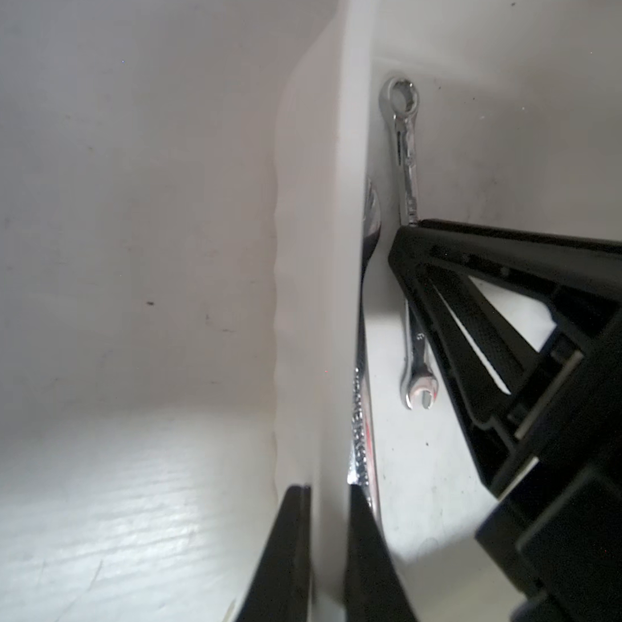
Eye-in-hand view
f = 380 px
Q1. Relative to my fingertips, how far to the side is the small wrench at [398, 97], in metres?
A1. right by 0.026 metres

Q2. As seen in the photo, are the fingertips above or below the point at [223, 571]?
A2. above

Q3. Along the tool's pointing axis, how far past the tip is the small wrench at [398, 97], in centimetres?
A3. 8.6 centimetres

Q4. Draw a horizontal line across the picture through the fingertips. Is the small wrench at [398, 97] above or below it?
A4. above

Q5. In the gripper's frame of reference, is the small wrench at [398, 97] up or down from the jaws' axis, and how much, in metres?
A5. up by 0.081 metres

